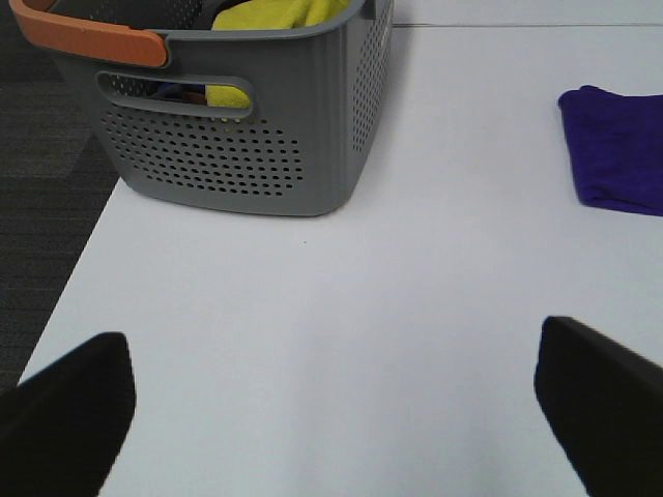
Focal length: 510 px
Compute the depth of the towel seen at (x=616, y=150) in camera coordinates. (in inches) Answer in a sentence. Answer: It's 18.1 inches away.
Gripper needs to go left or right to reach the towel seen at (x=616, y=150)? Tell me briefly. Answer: The towel seen at (x=616, y=150)? right.
